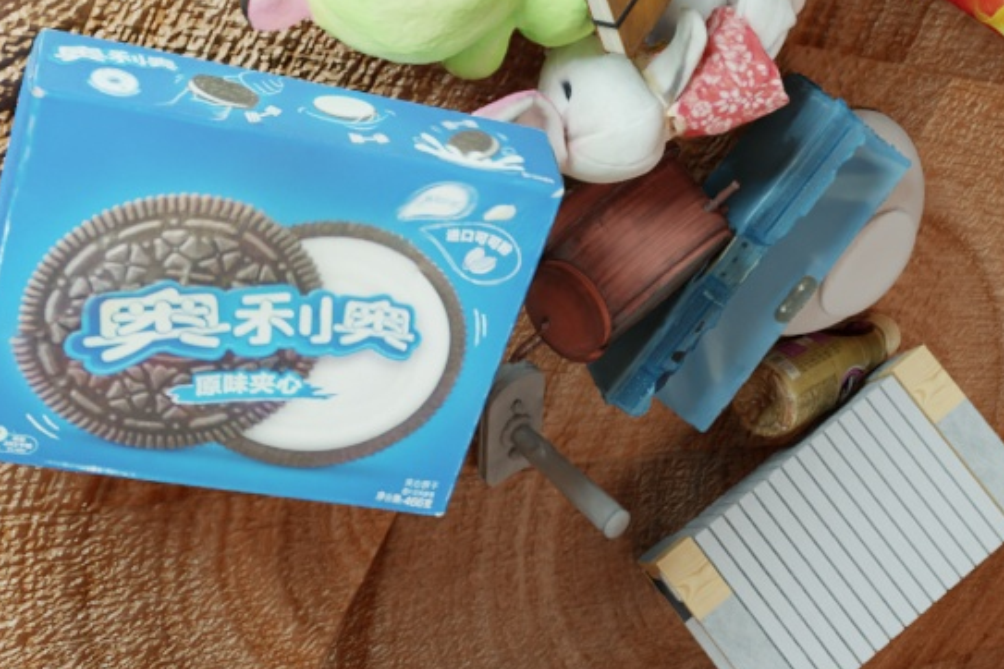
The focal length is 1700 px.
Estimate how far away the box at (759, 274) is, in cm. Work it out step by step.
Endpoints: (847, 107), (624, 414)
Real size ≈ 23.8 cm
Size in the image = √((847 - 624)² + (414 - 107)²) = 379 px
Depth = focal length · real size / size in the image = 1700 · 23.8 / 379 = 106.8 cm
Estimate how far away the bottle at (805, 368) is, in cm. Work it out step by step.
Endpoints: (739, 424), (894, 321)
Real size ≈ 13.8 cm
Size in the image = √((894 - 739)² + (424 - 321)²) = 186 px
Depth = focal length · real size / size in the image = 1700 · 13.8 / 186 = 126.1 cm
